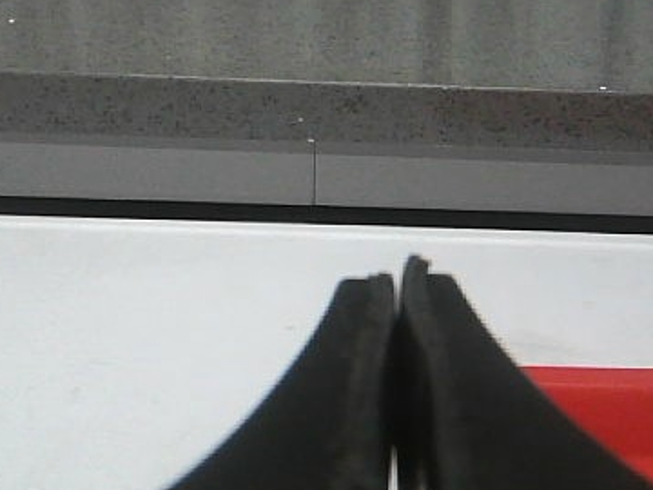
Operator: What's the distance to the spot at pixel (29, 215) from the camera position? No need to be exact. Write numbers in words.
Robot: twenty-four inches
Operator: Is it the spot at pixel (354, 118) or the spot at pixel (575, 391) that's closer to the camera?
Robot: the spot at pixel (575, 391)
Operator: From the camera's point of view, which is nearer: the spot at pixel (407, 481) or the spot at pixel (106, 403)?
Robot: the spot at pixel (407, 481)
